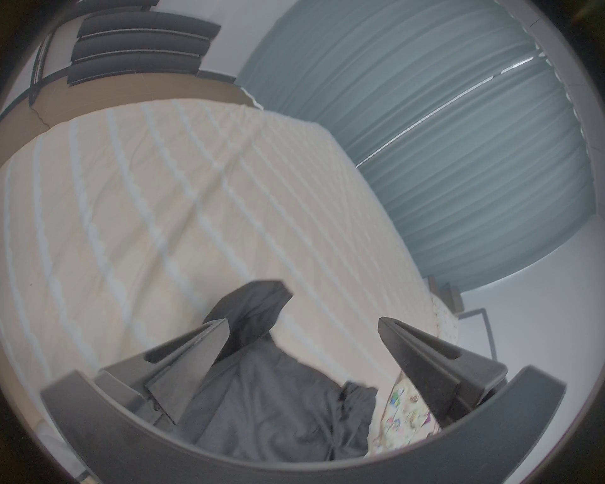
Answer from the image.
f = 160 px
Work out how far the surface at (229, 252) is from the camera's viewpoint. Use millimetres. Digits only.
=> 227
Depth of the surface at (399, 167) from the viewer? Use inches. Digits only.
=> 44.1
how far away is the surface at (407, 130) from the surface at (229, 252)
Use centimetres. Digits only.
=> 143.4
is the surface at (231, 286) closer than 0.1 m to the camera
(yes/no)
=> No.
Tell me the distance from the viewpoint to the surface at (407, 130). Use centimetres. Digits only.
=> 94.9
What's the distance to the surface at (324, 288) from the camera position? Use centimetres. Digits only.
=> 32.8
